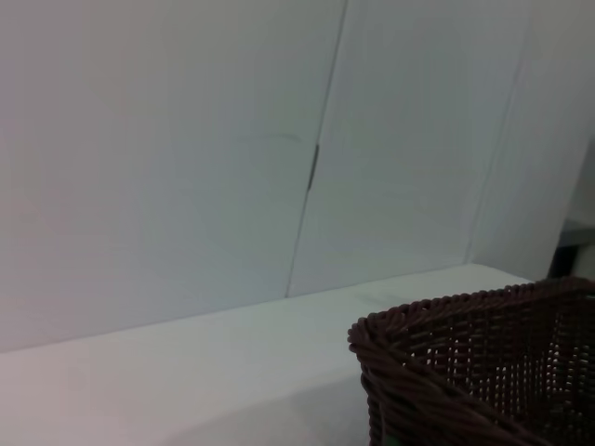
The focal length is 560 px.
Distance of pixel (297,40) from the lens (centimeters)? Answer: Around 57.2 centimeters.
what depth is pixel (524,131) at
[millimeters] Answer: About 913 millimeters from the camera.
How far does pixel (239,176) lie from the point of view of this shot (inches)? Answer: 23.0 inches or so.
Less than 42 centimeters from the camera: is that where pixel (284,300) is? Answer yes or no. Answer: no
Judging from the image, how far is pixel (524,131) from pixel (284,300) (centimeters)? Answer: Best guess: 50.3 centimeters.
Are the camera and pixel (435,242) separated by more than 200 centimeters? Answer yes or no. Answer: no
